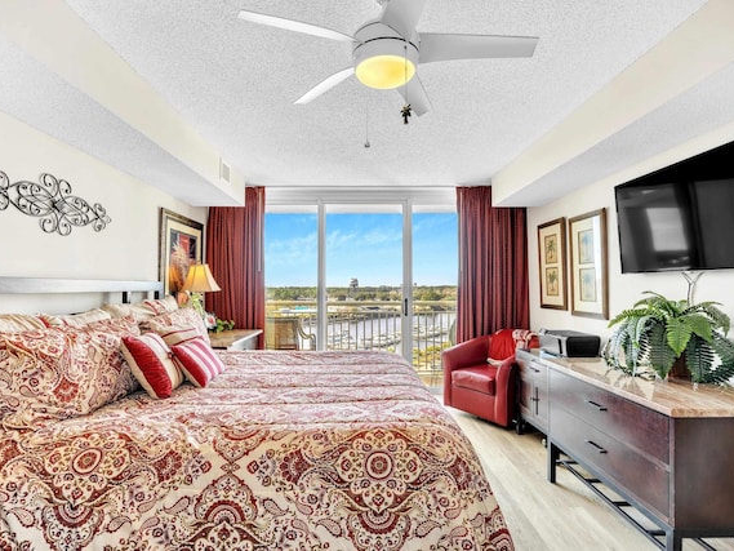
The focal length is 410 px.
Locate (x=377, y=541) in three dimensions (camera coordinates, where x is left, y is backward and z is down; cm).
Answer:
(-4, -147, 94)

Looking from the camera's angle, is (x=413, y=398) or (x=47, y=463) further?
(x=413, y=398)

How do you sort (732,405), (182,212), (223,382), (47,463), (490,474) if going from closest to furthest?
(47,463), (732,405), (223,382), (490,474), (182,212)

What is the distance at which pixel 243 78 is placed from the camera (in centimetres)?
241

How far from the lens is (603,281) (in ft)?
11.5

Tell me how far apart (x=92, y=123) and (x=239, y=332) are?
2640 millimetres

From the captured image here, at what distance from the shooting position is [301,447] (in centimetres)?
155

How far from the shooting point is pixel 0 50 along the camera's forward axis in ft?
5.21

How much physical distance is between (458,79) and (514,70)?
0.31 metres

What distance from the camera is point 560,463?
2.87m

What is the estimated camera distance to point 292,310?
514 centimetres

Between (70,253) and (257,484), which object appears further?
(70,253)

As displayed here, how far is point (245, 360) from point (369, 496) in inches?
69.2

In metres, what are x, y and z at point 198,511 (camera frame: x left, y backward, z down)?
(0.60, -1.46, 0.84)

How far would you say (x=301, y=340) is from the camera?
203 inches

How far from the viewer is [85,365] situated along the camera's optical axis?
1.78m

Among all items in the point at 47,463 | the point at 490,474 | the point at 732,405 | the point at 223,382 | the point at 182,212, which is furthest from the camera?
the point at 182,212

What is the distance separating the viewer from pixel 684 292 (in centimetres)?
267

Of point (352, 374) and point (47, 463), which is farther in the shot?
point (352, 374)

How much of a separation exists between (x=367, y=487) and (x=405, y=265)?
144 inches

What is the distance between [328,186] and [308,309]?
1.51m

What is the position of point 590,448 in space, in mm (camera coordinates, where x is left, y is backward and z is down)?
(-1303, -2444, 1011)

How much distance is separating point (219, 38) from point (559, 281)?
12.1 ft
